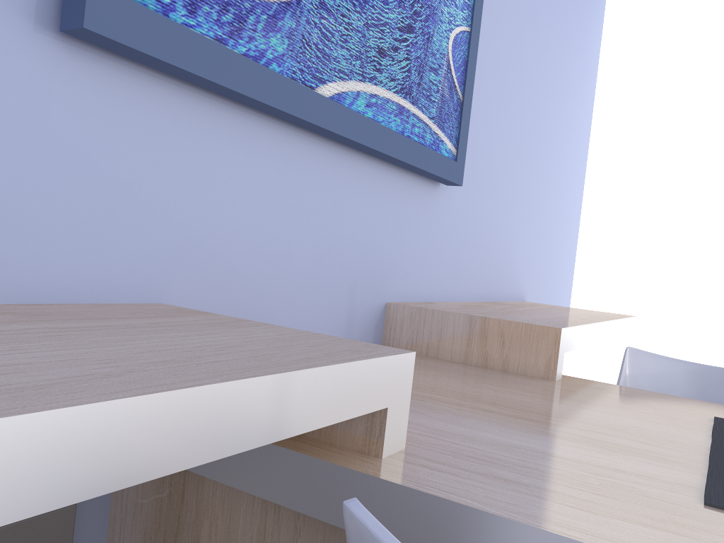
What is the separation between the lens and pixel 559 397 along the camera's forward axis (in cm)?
124

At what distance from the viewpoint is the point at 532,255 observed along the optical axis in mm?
2793

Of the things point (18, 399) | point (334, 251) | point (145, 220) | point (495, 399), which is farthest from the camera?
point (334, 251)

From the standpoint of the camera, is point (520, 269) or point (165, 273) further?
point (520, 269)

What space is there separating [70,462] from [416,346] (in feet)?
4.22

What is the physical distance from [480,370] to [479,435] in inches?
23.7

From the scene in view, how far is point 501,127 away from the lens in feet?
7.50

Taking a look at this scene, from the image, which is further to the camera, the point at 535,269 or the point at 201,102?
the point at 535,269

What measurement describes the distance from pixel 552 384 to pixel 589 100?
2491 mm

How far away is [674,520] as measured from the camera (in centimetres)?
64

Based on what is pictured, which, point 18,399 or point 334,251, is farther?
point 334,251

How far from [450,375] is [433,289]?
0.59m

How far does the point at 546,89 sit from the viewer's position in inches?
107

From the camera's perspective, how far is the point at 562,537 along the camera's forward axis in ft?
1.87

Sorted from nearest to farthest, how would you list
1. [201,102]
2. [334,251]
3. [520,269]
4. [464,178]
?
[201,102], [334,251], [464,178], [520,269]

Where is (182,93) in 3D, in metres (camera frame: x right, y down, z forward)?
(-0.29, -0.29, 1.01)

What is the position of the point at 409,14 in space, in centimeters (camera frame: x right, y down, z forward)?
(11, -60, 147)

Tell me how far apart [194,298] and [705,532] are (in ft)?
2.64

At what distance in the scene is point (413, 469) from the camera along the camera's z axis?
71 cm

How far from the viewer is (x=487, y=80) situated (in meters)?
2.12

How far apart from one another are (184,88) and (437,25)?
0.83m

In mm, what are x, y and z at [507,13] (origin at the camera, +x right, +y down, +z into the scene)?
(513, -910, 2213)

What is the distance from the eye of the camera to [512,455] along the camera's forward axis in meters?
0.80
